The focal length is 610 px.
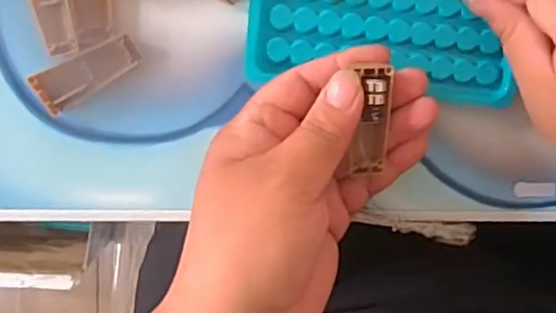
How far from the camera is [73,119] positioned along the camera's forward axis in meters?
0.304

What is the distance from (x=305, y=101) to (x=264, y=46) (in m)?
0.042

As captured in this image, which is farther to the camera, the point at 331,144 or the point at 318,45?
the point at 318,45

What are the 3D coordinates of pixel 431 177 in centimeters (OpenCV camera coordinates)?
(8.0, 1.1, 31.3)

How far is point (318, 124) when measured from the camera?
249 mm

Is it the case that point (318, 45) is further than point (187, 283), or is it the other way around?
point (318, 45)

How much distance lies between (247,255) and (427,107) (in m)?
0.104

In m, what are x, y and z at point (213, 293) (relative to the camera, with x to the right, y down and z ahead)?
(-0.023, 0.050, 0.231)

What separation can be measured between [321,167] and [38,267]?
0.574m

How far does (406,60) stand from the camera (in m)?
0.292

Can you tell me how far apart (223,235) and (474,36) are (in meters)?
0.158

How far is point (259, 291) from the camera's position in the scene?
0.231 meters

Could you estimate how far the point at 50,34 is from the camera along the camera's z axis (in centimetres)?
29.5

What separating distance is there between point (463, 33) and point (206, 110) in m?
0.133

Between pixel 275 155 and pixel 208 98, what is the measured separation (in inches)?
2.99

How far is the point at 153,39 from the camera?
11.71 inches

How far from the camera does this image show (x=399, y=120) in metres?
0.268

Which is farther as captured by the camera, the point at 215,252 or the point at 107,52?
the point at 107,52

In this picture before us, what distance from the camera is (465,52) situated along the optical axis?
0.294 m

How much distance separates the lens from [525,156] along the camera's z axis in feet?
1.015

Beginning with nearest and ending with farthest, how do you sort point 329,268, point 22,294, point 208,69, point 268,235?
point 268,235
point 329,268
point 208,69
point 22,294

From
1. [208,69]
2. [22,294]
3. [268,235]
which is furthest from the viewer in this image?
[22,294]

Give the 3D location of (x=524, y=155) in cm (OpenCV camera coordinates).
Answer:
(12.9, 0.0, 30.9)
